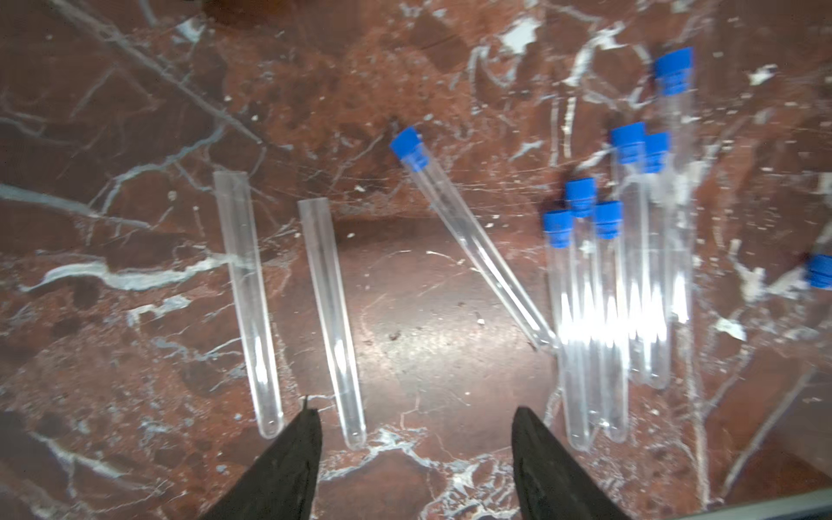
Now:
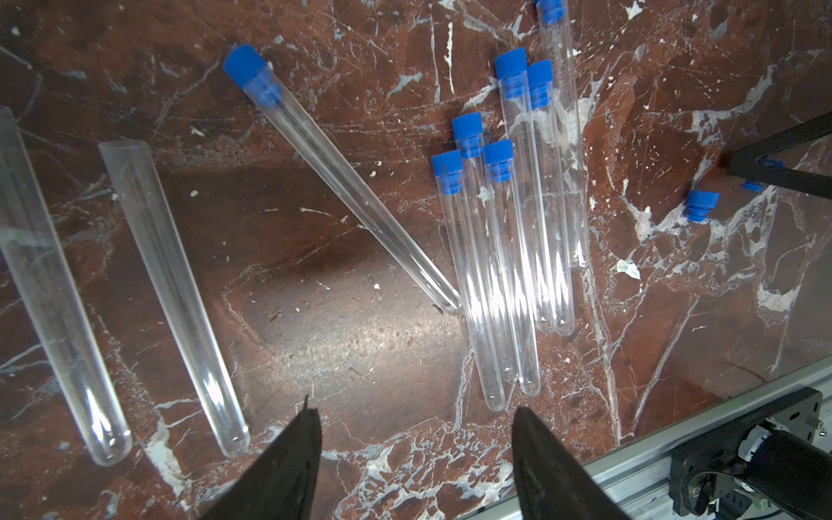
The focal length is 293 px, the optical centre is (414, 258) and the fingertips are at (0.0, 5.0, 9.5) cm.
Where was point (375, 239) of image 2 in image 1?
[485, 281]
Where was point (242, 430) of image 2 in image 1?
[360, 428]
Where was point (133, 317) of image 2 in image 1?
[296, 326]
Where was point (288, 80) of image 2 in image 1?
[432, 148]
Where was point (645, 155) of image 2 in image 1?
[760, 216]
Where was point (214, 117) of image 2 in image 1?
[373, 177]
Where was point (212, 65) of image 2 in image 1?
[376, 138]
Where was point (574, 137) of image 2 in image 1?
[683, 198]
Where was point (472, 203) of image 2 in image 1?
[575, 255]
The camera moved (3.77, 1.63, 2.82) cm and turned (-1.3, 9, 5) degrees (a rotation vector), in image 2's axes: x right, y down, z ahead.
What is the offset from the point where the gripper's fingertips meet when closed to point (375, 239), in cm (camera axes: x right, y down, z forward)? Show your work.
Same point in image 1: (485, 281)
Lens distortion: small
Corrected for the turn = (485, 281) rotated by (1.3, -9, -5) degrees = (439, 270)
Disparity in x = 439 - 375 = 64 px
Pixels from centre = 439 - 414 = 25 px
Depth = (focal length * move right - pixels from centre * move ahead) / disparity = (293 * 3.77 - 25 * 2.82) / 64 = (1104.61 - 70.5) / 64 = 1034.11 / 64 = 16.2 cm
Right of the camera = (x - centre x) * depth / focal length = (375 - 414) * 16.2 / 293 = -2.2 cm
Down from the camera = (y - centre y) * depth / focal length = (239 - 258) * 16.2 / 293 = -1.1 cm
From the fingertips = (right, down, depth) - fingertips = (-2.2, -1.1, 16.2) - (0.0, 5.0, 9.5) = (-2.2, -6.1, 6.7) cm
Between the fingers? no
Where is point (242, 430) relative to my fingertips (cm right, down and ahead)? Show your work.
Same point in image 1: (360, 428)
Lens distortion: small
Corrected for the turn = (360, 428) rotated by (1.3, -9, -5) degrees = (327, 432)
Disparity in x = 327 - 242 = 85 px
Pixels from centre = 327 - 414 = -87 px
Depth = (focal length * move right - pixels from centre * move ahead) / disparity = (293 * 3.77 - (-87) * 2.82) / 85 = (1104.61 - (-245.34)) / 85 = 1349.95 / 85 = 15.9 cm
Right of the camera: about -9.4 cm
Down from the camera: about 8.8 cm
From the fingertips = (right, down, depth) - fingertips = (-9.4, 8.8, 15.9) - (0.0, 5.0, 9.5) = (-9.4, 3.8, 6.4) cm
Between the fingers? no
